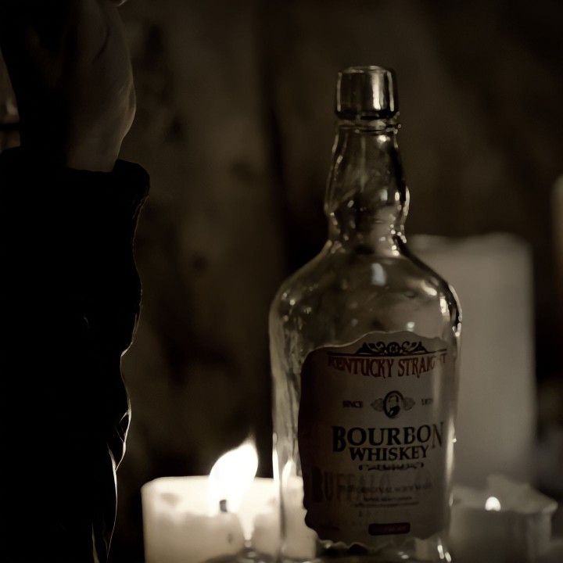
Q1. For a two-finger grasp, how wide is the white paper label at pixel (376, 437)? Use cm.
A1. Roughly 7.4 centimetres

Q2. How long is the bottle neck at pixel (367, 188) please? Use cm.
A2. Roughly 6.4 centimetres

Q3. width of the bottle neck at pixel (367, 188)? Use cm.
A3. Roughly 4.0 centimetres

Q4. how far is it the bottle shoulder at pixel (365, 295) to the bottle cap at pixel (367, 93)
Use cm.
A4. Roughly 10.4 centimetres

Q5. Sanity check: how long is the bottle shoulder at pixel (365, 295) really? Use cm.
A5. Roughly 9.1 centimetres

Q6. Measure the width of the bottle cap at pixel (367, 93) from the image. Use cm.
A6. Roughly 2.9 centimetres

